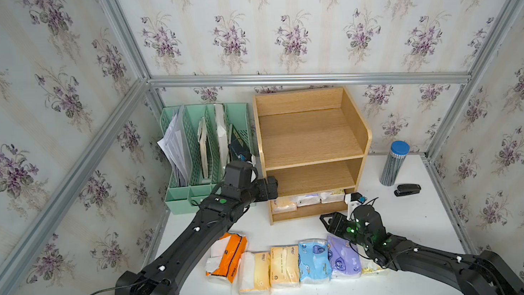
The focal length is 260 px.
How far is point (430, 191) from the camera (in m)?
1.108
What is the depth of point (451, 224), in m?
1.010
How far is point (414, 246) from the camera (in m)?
0.607
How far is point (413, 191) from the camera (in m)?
1.083
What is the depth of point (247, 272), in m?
0.829
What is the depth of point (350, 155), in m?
0.787
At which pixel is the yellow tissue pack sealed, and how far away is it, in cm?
(285, 259), 85.0 cm
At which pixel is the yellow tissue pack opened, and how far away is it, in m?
(255, 271), 0.826 m
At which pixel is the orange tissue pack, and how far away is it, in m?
(233, 248), 0.857 m
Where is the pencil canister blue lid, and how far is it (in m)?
(399, 149), 0.974 m
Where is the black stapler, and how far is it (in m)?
(403, 189), 1.062 m
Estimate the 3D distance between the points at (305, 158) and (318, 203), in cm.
30.1
